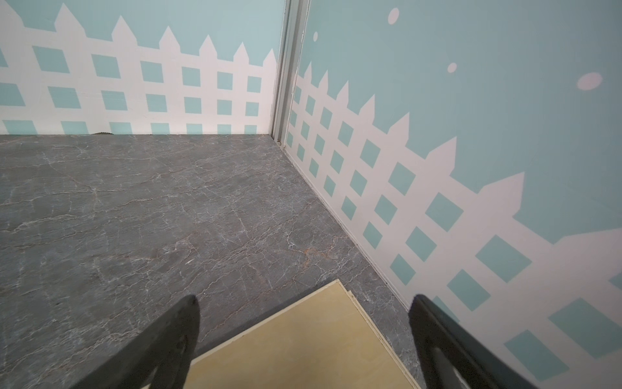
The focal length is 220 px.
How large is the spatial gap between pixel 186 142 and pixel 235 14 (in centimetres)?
23.9

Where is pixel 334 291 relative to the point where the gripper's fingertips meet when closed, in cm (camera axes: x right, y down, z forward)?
(3.0, 5.0, 13.2)

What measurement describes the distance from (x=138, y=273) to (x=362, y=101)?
13.40 inches

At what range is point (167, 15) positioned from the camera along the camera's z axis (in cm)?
35.5

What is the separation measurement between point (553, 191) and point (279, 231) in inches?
10.65

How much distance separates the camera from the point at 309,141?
459mm

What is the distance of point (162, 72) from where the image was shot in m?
0.387

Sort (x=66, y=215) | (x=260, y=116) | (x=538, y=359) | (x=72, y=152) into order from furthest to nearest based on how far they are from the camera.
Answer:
(x=260, y=116), (x=72, y=152), (x=66, y=215), (x=538, y=359)

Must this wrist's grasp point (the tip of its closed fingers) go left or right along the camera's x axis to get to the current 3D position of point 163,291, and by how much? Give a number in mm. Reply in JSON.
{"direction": "left", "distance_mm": 135}

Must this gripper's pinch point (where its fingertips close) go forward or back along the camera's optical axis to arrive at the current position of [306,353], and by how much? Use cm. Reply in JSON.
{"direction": "forward", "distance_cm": 8.6}

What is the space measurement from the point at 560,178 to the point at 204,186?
1.276ft

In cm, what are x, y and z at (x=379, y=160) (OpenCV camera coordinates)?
(10.7, -3.8, 31.6)

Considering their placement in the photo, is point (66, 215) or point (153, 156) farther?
point (153, 156)

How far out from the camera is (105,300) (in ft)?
0.618

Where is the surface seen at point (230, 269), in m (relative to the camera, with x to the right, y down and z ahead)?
(-0.082, 0.082, 0.238)

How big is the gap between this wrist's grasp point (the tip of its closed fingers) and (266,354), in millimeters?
112

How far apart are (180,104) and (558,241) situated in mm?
548

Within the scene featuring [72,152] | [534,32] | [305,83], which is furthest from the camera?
[305,83]

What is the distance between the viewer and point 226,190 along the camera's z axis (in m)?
0.338

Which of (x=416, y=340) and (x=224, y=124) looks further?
(x=224, y=124)

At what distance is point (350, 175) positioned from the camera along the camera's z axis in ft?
1.214

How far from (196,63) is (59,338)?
1.327ft

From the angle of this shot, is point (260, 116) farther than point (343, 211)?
Yes

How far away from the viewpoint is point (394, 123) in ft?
0.942

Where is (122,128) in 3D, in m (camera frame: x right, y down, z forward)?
(-0.335, -0.103, 0.397)

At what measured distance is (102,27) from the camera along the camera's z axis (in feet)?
1.067

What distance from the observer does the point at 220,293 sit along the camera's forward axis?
0.706ft
